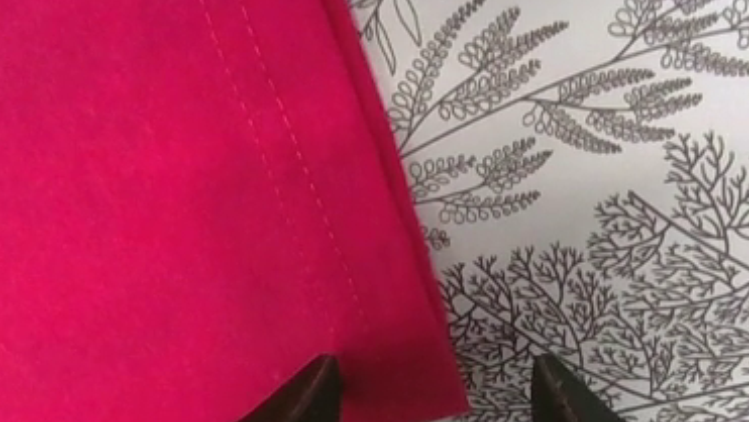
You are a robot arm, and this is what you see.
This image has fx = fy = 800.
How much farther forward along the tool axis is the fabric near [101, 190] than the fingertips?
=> Roughly 21 mm ahead of the tips.
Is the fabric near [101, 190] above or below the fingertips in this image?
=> In the image, the fabric near [101, 190] is above the fingertips.
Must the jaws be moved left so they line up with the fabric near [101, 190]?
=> yes
